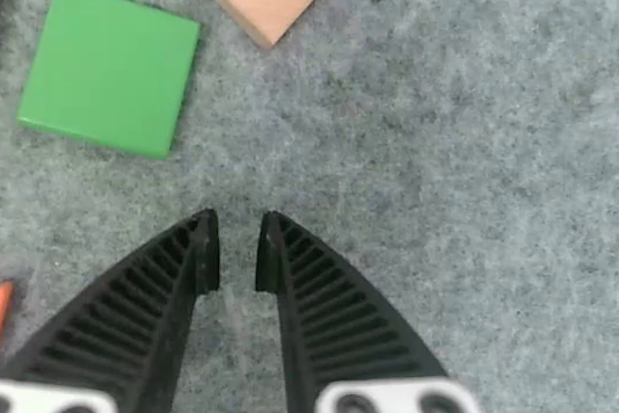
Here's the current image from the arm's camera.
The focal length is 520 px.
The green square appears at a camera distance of 121 millimeters.
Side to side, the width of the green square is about 33 millimeters.
